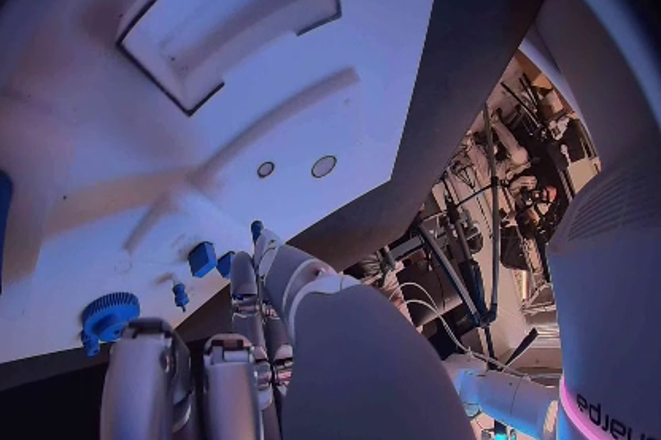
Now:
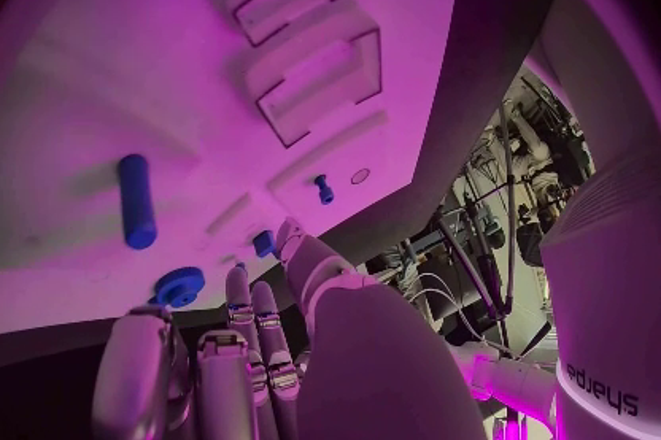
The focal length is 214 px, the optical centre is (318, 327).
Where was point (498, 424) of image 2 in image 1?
[485, 437]
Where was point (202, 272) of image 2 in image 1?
[135, 297]
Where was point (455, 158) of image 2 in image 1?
[441, 151]
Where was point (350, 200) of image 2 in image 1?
[314, 200]
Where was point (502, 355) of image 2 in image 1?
[490, 367]
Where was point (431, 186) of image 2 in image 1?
[413, 186]
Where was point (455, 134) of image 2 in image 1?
[443, 119]
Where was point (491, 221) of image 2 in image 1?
[471, 226]
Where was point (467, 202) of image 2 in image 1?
[449, 206]
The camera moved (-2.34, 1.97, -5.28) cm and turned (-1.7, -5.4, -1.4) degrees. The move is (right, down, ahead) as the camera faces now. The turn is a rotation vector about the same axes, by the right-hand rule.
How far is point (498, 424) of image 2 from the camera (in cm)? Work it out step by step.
Match in image 1: (485, 437)
Lens distortion: too large to triangulate
Depth by eye: about 52.9 cm
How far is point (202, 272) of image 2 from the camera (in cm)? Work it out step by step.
Match in image 1: (135, 297)
Lens distortion: too large to triangulate
Depth by eye: about 23.8 cm
